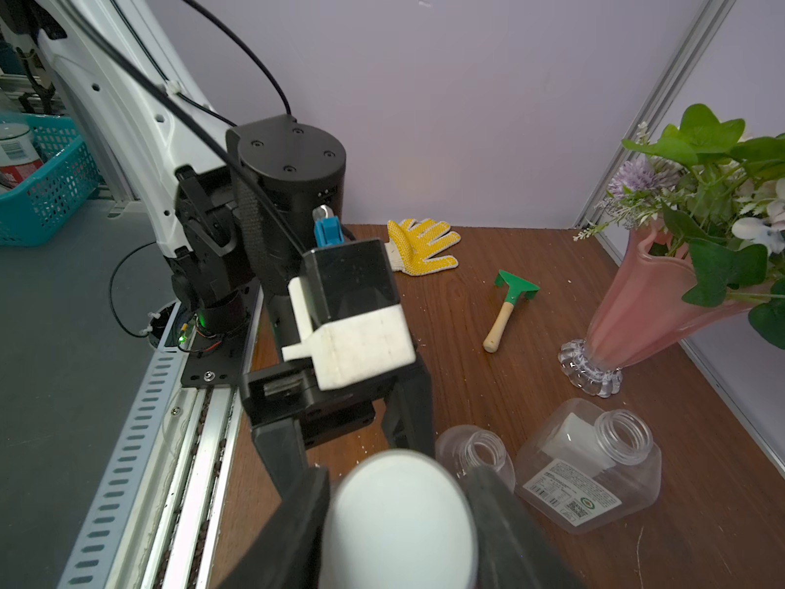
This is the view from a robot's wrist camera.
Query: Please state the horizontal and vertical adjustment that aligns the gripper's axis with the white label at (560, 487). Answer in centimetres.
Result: Right: 17.2cm, down: 21.6cm.
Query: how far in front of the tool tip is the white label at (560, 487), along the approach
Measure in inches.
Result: Roughly 6.1in.
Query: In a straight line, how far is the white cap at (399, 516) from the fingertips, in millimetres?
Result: Roughly 13mm.
